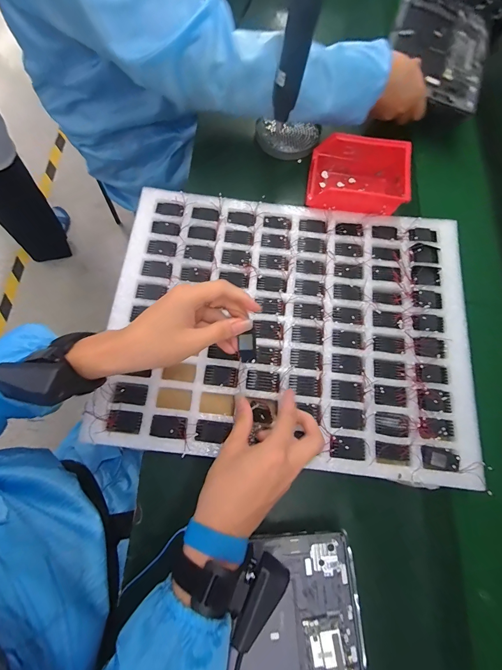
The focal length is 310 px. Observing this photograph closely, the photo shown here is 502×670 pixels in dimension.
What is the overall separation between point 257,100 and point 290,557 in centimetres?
58.4

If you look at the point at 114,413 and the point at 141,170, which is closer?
the point at 114,413

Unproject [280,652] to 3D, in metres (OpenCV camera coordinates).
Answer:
(0.029, 0.317, 0.330)

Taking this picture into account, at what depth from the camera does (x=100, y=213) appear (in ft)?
4.077

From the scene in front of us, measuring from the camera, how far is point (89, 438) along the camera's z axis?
365 mm

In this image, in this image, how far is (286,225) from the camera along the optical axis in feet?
1.513

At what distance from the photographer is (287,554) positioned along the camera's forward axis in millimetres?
357

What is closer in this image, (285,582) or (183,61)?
(285,582)

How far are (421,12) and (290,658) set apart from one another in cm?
95.7

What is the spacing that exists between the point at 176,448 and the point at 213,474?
0.289 ft

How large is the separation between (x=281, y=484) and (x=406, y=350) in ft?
0.792

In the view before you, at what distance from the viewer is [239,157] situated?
1.829ft

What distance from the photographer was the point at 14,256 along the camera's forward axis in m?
1.178

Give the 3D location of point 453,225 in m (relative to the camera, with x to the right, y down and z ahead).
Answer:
(0.302, -0.164, 0.463)

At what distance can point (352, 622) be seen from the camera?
33.4 cm

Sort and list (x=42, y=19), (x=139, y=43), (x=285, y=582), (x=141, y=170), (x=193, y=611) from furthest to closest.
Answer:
(x=141, y=170) > (x=42, y=19) > (x=139, y=43) > (x=285, y=582) > (x=193, y=611)

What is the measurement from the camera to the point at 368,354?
41.9 centimetres

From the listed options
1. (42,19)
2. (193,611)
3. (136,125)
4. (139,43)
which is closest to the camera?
(193,611)

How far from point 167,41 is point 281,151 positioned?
224 millimetres

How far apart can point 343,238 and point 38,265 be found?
3.875ft

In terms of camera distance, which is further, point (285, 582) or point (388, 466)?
point (388, 466)

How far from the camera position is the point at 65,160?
1373mm

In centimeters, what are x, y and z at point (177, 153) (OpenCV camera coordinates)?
(-16.3, -40.4, 67.2)
